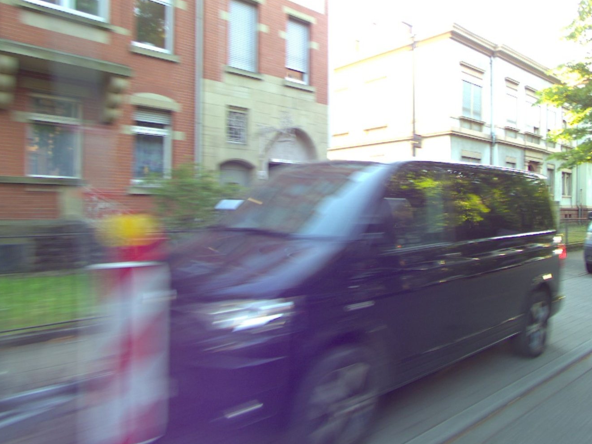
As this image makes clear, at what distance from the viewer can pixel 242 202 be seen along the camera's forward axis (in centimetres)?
378

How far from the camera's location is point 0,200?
329 inches

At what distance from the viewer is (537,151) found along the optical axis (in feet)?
87.9

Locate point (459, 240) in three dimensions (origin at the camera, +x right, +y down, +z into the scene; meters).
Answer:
(1.33, 0.14, 3.64)

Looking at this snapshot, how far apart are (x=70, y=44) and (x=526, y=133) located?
28.4 metres

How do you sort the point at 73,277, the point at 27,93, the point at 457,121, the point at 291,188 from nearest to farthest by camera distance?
the point at 291,188 < the point at 73,277 < the point at 27,93 < the point at 457,121

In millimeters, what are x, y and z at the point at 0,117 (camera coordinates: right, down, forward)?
(-6413, -2191, 9535)

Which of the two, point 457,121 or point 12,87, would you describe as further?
point 457,121

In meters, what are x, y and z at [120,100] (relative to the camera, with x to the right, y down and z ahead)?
(-4.31, -2.86, 10.79)

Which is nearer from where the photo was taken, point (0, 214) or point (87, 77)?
point (87, 77)

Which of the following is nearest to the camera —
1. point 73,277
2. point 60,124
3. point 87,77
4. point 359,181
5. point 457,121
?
point 87,77

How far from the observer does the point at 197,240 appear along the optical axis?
128 inches

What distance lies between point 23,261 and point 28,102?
151 inches

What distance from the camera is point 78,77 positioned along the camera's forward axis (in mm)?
2207

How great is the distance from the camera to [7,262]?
8487 mm

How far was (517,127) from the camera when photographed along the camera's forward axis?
82.5 feet

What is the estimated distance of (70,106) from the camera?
35.9 feet

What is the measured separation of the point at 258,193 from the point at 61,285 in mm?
4842

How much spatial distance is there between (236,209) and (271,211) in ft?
1.62

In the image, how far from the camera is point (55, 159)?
35.5ft

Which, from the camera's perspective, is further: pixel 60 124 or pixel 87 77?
pixel 60 124

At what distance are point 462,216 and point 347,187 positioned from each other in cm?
96

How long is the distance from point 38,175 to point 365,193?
9.81 m
